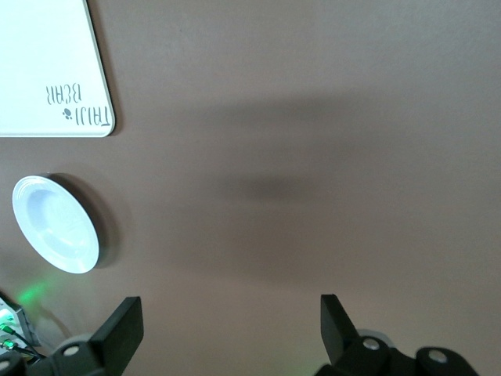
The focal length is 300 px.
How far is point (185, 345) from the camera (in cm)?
65.6
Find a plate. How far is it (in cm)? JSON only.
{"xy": [54, 224], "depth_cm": 64.0}
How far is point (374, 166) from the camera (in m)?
0.37
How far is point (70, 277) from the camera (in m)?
0.72
